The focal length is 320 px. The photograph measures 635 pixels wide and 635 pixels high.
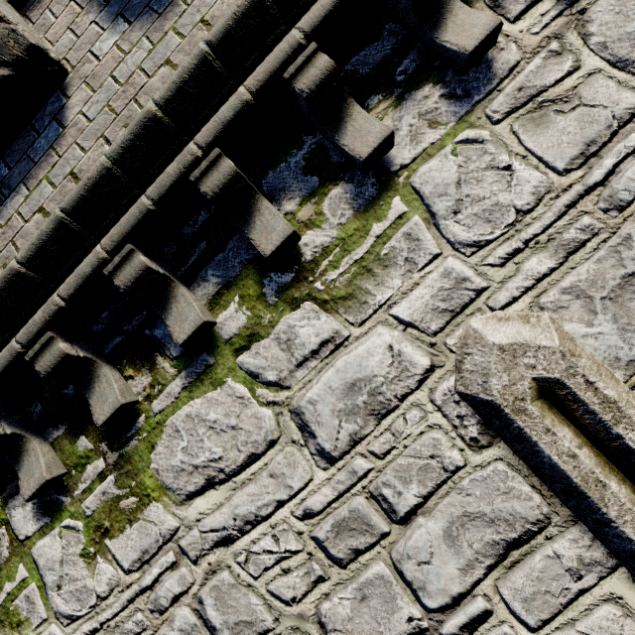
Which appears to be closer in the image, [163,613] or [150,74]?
[150,74]

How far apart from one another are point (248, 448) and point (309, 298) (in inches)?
51.9

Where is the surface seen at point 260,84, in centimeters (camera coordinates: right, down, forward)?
(-41, -166, 226)

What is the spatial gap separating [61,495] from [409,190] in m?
4.04

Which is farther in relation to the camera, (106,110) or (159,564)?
(159,564)

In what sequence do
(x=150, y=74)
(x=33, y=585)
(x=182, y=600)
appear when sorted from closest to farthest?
(x=150, y=74), (x=182, y=600), (x=33, y=585)

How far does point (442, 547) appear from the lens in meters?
2.27

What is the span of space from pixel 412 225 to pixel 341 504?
219 centimetres

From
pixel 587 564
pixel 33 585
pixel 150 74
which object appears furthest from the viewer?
pixel 33 585

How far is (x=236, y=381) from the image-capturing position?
262cm

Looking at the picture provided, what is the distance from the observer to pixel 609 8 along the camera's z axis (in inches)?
87.0

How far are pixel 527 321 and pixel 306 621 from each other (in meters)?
2.77

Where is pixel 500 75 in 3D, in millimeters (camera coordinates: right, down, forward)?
(1342, -1772, 2328)

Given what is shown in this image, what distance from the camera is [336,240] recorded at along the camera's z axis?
8.24 ft

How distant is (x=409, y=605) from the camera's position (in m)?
2.30

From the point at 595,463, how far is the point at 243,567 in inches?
104

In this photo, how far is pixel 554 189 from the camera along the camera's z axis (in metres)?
2.23

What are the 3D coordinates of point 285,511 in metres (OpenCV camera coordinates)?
(-0.25, 1.53, 2.50)

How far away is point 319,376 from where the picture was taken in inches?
98.1

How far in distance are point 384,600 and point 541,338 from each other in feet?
7.18

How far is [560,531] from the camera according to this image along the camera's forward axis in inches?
84.0

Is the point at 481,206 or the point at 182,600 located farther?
the point at 182,600

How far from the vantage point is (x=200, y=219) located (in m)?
2.75
